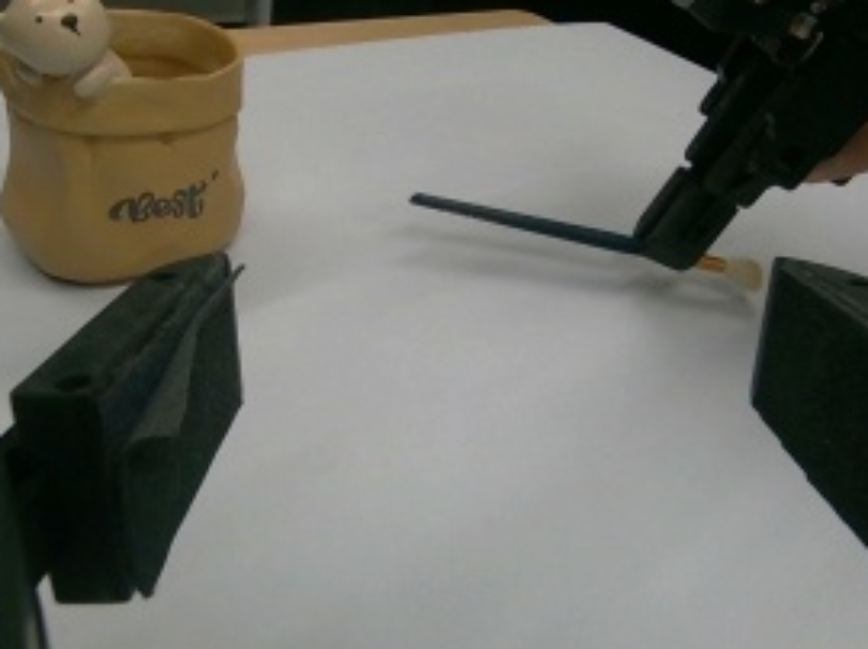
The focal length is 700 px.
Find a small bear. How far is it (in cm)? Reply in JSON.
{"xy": [49, 30], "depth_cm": 19.3}
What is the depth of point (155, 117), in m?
0.23
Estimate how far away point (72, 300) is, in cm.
24.2
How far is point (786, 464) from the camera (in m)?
0.24
